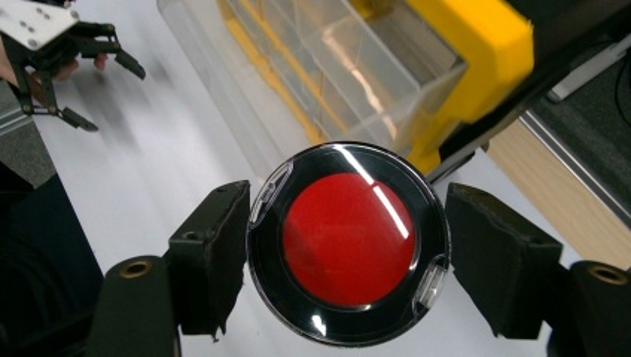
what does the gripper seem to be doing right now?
holding a round black-rimmed item
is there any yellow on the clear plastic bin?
Yes, it has yellow parts.
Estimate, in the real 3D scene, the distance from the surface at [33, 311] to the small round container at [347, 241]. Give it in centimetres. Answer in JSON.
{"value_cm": 55.1}
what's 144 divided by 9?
144 divided by 9 is 16.
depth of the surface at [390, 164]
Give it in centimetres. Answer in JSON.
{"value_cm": 8.6}
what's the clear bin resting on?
a white tabletop
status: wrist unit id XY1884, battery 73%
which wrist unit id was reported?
XY1884
